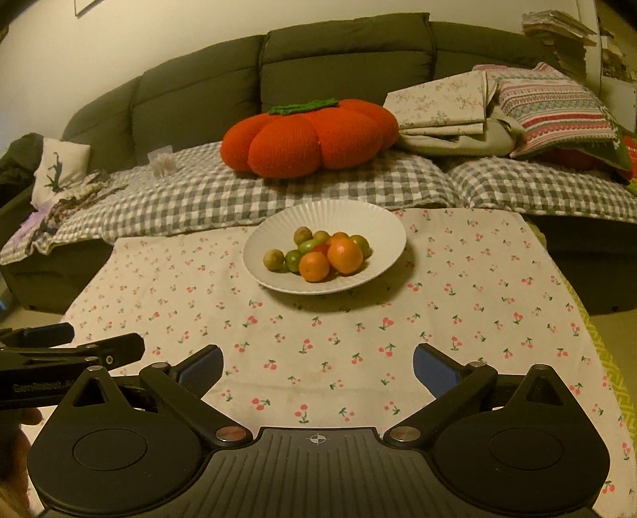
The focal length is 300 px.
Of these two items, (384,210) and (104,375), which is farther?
(384,210)

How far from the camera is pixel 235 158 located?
19.98 inches

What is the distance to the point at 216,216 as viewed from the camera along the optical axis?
1.707 ft

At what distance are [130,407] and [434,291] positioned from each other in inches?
13.10

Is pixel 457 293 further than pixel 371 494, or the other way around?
pixel 457 293

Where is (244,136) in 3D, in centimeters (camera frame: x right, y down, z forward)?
(-13.9, -25.9, 49.7)

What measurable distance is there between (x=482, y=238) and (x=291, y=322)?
0.997 ft

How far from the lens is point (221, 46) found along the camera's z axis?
2.821 feet

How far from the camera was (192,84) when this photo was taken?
2.889 feet

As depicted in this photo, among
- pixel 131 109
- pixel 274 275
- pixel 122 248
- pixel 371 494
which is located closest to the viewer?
pixel 371 494

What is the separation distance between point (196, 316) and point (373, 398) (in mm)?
243

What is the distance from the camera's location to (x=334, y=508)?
1.49 inches

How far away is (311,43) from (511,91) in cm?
66.6

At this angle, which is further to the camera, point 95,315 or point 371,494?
point 95,315

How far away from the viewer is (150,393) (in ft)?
0.240

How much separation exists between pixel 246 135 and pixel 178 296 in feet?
1.024

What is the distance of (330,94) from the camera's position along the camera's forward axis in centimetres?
83.4

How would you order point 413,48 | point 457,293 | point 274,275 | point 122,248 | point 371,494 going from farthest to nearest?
1. point 413,48
2. point 122,248
3. point 274,275
4. point 457,293
5. point 371,494

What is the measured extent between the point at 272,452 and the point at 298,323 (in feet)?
0.919

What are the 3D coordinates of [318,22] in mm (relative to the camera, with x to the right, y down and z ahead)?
(-5, -919, 792)

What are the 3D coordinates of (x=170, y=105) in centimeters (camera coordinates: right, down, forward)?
(-58.1, -66.1, 91.3)

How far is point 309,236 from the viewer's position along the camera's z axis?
418 millimetres

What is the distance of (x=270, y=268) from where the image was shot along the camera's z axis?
14.61 inches
